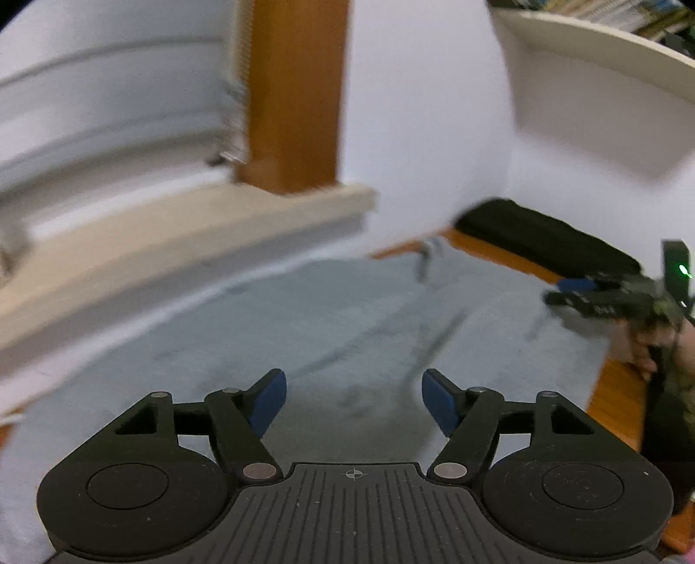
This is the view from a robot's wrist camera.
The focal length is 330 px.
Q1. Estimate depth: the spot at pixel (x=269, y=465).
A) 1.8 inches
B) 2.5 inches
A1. B) 2.5 inches

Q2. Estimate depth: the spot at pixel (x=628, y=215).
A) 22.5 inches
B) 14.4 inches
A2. A) 22.5 inches

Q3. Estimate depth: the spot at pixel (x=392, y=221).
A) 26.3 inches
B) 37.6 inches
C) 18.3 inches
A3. C) 18.3 inches

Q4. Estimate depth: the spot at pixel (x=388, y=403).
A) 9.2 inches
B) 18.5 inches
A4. A) 9.2 inches

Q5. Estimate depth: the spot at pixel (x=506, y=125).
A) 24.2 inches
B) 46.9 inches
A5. A) 24.2 inches

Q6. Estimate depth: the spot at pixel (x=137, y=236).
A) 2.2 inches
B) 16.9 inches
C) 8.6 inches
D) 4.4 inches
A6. C) 8.6 inches

